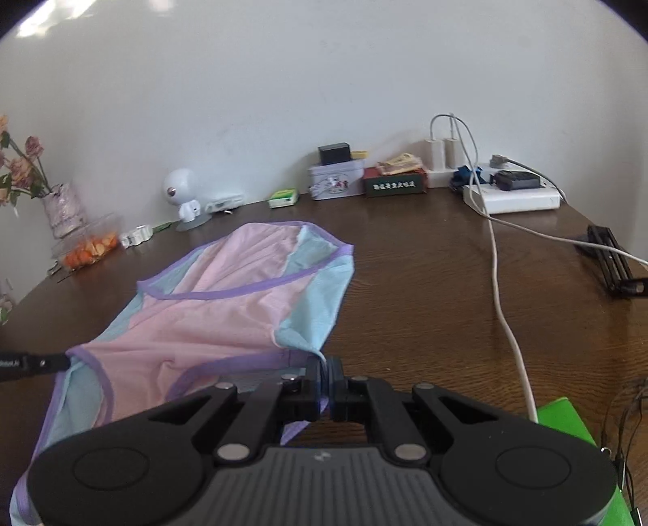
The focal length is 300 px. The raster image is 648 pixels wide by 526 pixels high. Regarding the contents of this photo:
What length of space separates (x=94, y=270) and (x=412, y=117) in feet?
2.516

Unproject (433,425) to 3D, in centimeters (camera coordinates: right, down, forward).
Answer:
(3.0, 3.6, 7.2)

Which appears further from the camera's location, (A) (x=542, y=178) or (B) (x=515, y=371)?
(A) (x=542, y=178)

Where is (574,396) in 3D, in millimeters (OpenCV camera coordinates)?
(161, 67, 135)

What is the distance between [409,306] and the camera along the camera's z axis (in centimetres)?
24.7

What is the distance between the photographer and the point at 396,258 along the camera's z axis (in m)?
0.316

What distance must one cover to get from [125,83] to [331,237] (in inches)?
27.18

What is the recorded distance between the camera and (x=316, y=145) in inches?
22.14

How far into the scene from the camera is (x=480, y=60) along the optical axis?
1.282 ft

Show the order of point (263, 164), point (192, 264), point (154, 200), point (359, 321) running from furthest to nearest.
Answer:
point (154, 200)
point (263, 164)
point (192, 264)
point (359, 321)

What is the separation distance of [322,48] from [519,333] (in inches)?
22.78

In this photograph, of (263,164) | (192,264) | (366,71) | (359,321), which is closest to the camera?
(359,321)

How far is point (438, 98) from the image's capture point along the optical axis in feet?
1.518

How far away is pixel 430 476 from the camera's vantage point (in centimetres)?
4.9

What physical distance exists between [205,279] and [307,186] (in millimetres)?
353

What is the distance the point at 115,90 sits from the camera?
504 mm

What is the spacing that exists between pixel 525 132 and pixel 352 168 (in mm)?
380

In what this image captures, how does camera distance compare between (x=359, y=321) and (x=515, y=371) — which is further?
(x=359, y=321)

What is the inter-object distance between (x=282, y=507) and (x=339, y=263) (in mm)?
289

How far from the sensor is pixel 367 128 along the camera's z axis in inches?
20.72

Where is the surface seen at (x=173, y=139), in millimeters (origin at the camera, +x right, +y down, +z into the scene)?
(-355, -363, 583)

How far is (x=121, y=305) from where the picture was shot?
36.6 centimetres

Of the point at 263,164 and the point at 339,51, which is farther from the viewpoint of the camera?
the point at 263,164
